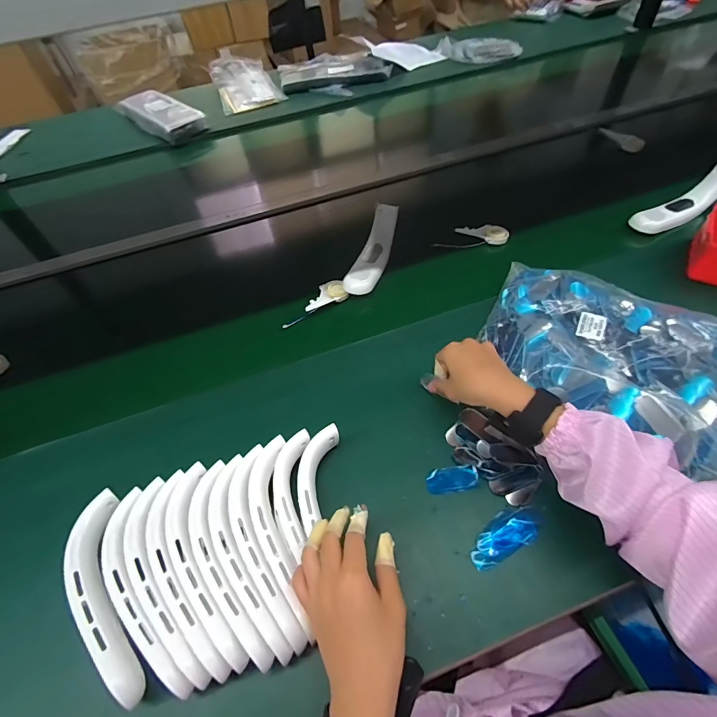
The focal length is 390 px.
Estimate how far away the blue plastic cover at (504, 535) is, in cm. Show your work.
Edge pixels: (470, 557), (537, 514)
True span ~ 8.4 cm
Span in pixels = sqrt((537 - 470)**2 + (557 - 514)**2) = 80 px
Distance = focal length * true span / span in pixels = 390 * 8.4 / 80 = 41.0 cm
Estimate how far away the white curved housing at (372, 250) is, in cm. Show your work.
Edge pixels: (395, 206), (353, 295)
True span ~ 17.1 cm
Span in pixels = sqrt((395 - 353)**2 + (295 - 206)**2) = 98 px
Distance = focal length * true span / span in pixels = 390 * 17.1 / 98 = 68.1 cm
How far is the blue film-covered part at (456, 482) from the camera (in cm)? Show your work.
Edge pixels: (426, 484), (479, 476)
True span ~ 6.2 cm
Span in pixels = sqrt((479 - 426)**2 + (484 - 476)**2) = 54 px
Distance = focal length * true span / span in pixels = 390 * 6.2 / 54 = 44.8 cm
